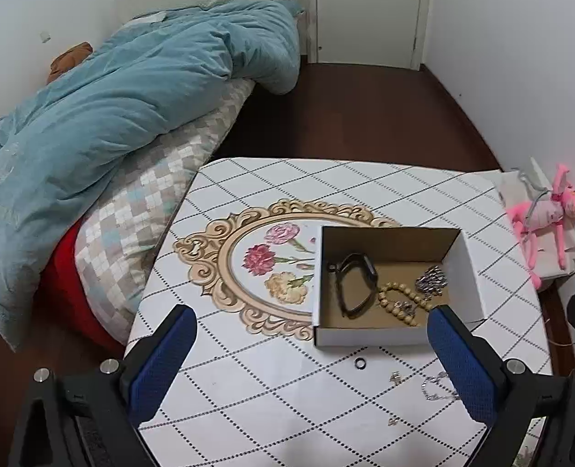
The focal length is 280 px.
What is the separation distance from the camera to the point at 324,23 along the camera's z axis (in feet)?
5.615

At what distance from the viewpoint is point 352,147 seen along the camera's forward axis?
4.078ft

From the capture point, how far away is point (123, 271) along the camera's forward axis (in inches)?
14.76

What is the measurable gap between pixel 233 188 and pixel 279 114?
1.149 metres

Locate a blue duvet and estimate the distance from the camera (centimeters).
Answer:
[101, 119], 37.2 centimeters

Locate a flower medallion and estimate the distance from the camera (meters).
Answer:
(271, 271), 0.368 meters

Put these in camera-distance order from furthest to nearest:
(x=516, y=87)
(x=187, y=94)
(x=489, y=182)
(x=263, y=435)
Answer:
1. (x=516, y=87)
2. (x=187, y=94)
3. (x=489, y=182)
4. (x=263, y=435)

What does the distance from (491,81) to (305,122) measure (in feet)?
3.297

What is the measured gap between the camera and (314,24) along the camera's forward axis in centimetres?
173.1

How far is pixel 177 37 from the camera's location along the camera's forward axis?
543 millimetres

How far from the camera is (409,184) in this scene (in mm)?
446

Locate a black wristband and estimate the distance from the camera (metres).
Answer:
(354, 284), 0.343 metres

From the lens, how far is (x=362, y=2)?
59.57 inches

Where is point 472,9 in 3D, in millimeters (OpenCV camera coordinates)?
(974, -1220, 900)

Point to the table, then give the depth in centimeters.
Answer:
[290, 431], 24.4 centimeters

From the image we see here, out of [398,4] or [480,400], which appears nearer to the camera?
[480,400]

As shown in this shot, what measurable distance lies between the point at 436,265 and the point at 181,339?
342 mm

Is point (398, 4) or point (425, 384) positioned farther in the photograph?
point (398, 4)

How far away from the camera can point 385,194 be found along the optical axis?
0.436 m

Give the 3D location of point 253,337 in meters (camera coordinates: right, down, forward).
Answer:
(-0.041, 0.122, 0.314)

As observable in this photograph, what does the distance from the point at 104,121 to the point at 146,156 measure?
0.435ft

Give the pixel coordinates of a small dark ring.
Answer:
[358,363]
